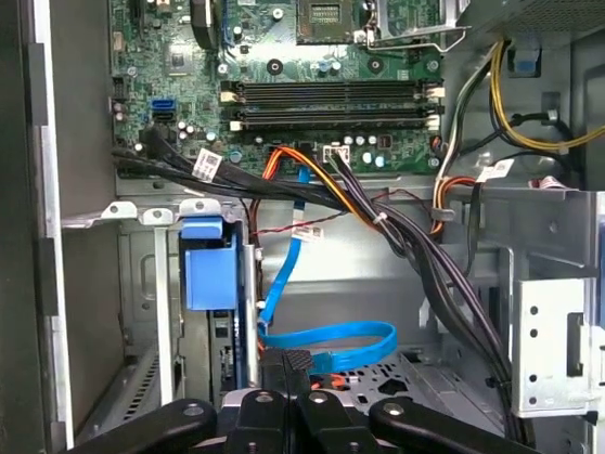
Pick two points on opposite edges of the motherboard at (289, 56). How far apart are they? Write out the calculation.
Real size ~ 24.4 cm
Edges: (112, 56), (440, 56)
Size in the image = 440 - 112 = 328 px
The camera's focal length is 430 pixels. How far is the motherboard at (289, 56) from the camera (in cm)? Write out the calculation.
Depth = focal length * real size / size in the image = 430 * 24.4 / 328 = 32.0 cm
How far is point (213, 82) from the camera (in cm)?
31.8
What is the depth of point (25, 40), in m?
0.164
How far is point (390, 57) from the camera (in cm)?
32.0
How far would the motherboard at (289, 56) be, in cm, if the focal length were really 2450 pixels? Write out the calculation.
Depth = focal length * real size / size in the image = 2450 * 24.4 / 328 = 182.3 cm
